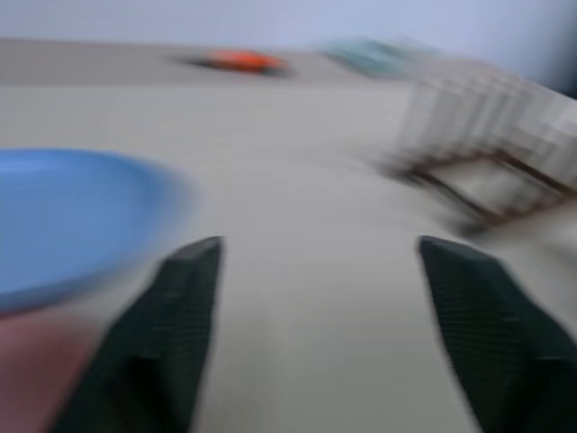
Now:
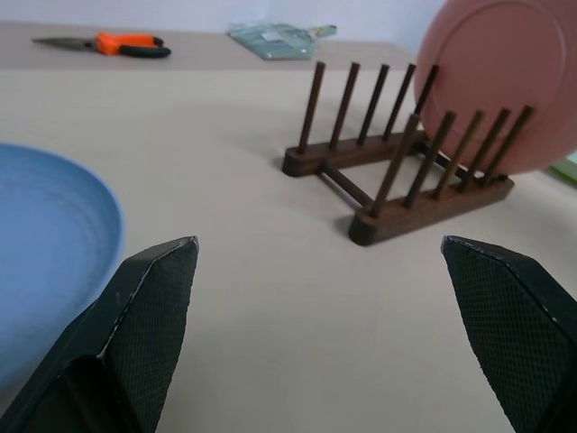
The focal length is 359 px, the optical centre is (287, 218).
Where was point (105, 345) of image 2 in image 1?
on the gripper
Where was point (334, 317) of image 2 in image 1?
hidden
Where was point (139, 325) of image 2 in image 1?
on the gripper
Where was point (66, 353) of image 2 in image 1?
on the gripper
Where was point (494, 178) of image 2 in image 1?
out of view
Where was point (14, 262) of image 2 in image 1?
[253, 231]
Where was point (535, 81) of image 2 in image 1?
out of view
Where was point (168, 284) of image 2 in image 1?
on the gripper
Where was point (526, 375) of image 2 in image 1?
on the gripper
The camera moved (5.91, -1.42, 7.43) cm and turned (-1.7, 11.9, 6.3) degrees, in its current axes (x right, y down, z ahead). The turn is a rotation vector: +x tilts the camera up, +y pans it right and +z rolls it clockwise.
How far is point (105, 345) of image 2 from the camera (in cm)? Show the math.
Match in image 1: it moves with the camera, so can't triangulate
Depth by eye: about 5.7 cm
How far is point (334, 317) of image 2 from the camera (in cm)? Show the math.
Match in image 1: hidden, so can't triangulate
Depth by eye: about 19.3 cm
